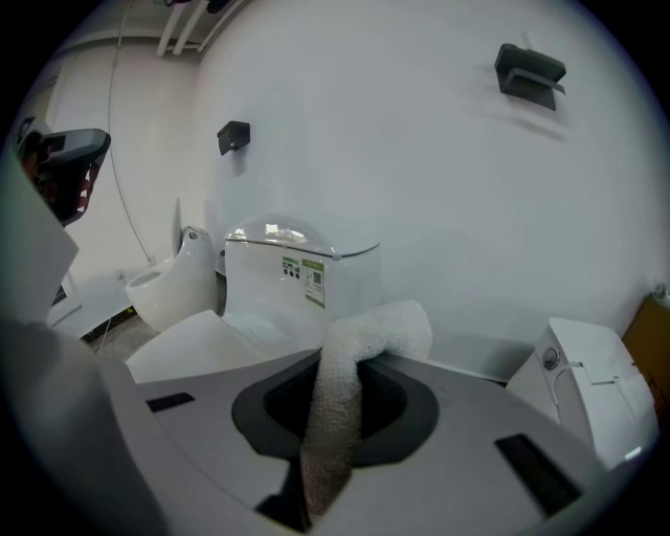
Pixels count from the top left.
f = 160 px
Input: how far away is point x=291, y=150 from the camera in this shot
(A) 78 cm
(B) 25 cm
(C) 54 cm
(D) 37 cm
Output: (C) 54 cm
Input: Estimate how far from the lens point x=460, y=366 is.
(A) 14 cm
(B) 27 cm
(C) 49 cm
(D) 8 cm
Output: (C) 49 cm
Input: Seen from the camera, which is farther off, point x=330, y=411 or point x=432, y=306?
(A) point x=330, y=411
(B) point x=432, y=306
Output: (B) point x=432, y=306
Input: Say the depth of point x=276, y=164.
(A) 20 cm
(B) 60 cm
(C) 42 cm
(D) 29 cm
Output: (B) 60 cm
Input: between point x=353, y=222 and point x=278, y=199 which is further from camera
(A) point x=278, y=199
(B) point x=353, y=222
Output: (A) point x=278, y=199
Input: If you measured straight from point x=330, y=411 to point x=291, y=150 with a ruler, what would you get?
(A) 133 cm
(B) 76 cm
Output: (B) 76 cm
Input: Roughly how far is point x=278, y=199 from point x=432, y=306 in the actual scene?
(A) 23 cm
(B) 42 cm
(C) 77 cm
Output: (C) 77 cm
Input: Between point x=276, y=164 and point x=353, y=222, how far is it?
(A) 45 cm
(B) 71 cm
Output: (A) 45 cm
